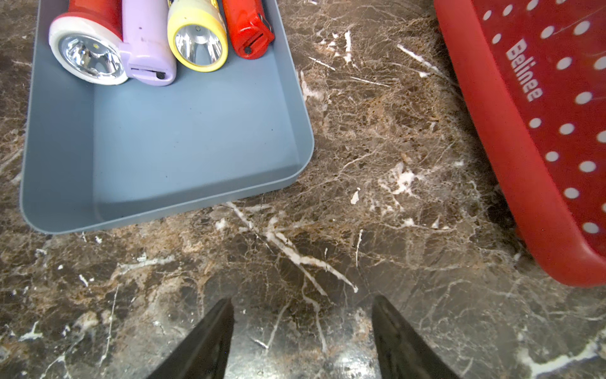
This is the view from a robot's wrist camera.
**distance gripper fingertips→the lilac plastic flashlight near x=146, y=54?**
The lilac plastic flashlight near x=146, y=54 is located 202 mm from the end effector's fingertips.

**side-to-side offset of the dark red flashlight near x=249, y=28 from fingertips**
Centering the tool tip on the dark red flashlight near x=249, y=28 calls for a sideways translation of 47 mm to the left.

**wrist cam: the dark red flashlight near x=249, y=28 above or below the jaws' center line, how far**
Aligning the fingers with the dark red flashlight near x=249, y=28, as seen in the wrist camera, takes a vertical move of 121 mm up.

**distance from camera to the dark red flashlight near x=249, y=28?**
Measured from the camera, the dark red flashlight near x=249, y=28 is 181 mm away.

